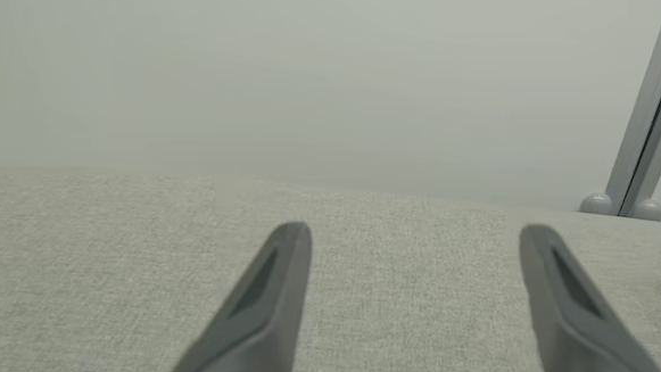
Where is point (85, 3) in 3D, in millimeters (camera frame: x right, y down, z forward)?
(-272, -206, 691)

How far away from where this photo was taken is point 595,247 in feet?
1.140

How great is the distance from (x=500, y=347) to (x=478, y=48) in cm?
44.8

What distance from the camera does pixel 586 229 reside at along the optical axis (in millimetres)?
370

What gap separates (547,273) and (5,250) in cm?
32.9

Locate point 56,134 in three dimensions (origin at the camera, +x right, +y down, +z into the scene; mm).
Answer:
(-346, -65, 786)

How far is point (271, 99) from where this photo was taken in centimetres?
70.3

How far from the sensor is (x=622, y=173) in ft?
2.175

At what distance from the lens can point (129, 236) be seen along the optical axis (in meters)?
0.349

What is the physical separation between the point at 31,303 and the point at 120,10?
1.571ft

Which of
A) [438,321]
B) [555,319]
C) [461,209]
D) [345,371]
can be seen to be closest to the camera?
[555,319]

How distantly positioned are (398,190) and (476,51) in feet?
0.669

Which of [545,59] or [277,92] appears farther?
[277,92]

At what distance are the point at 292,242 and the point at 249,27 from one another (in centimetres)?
60.4

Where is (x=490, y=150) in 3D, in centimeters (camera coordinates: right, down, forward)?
(20.1, -4.6, 68.1)

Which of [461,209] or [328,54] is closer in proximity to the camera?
[461,209]

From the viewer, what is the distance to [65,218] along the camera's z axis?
368mm

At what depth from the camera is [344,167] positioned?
2.391ft

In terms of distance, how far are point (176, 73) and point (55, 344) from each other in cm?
49.2

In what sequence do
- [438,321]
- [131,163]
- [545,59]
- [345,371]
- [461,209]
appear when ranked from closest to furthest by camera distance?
[345,371] < [438,321] < [461,209] < [545,59] < [131,163]

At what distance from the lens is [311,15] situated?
647 millimetres

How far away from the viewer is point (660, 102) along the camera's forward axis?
62.5 cm

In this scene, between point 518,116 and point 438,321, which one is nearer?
point 438,321
